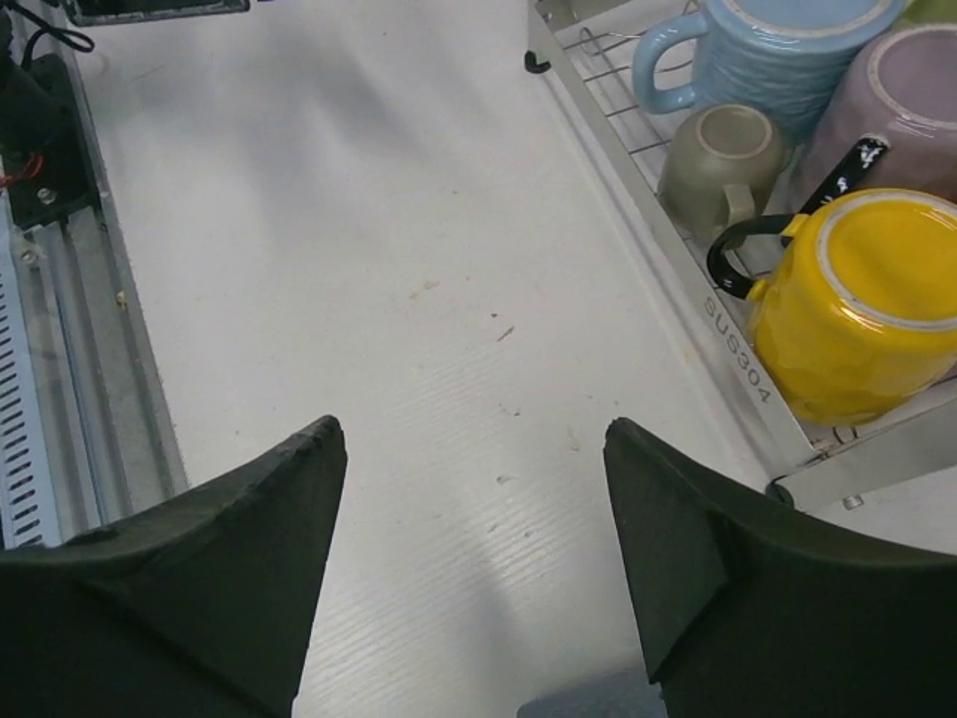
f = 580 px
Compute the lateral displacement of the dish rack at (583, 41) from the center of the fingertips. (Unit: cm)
right: 8.6cm
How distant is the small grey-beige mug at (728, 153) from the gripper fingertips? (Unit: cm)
~24.6cm
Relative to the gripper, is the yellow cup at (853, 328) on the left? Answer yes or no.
no
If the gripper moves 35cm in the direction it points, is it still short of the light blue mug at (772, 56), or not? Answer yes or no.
no
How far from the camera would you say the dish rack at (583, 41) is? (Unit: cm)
~48.0cm
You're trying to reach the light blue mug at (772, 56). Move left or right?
right
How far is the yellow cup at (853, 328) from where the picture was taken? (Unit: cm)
~23.0cm
